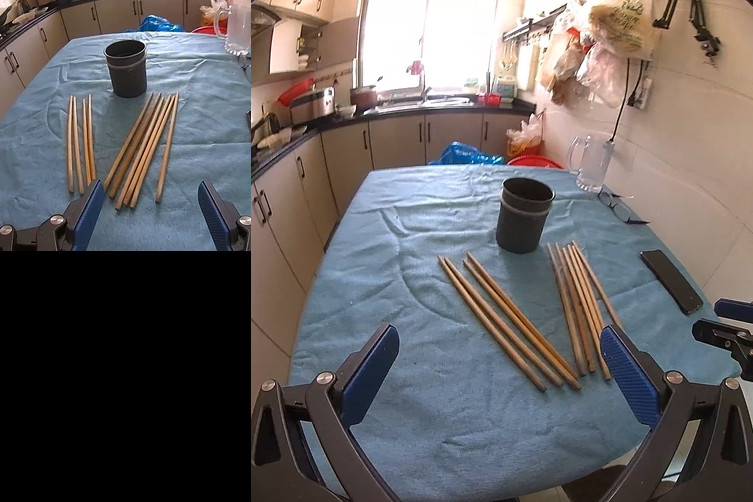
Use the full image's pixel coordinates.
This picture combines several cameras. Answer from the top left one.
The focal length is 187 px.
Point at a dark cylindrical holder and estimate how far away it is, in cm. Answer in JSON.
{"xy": [127, 67], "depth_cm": 32.3}
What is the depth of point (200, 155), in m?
0.28
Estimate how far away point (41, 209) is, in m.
0.23
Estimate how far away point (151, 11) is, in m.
1.28
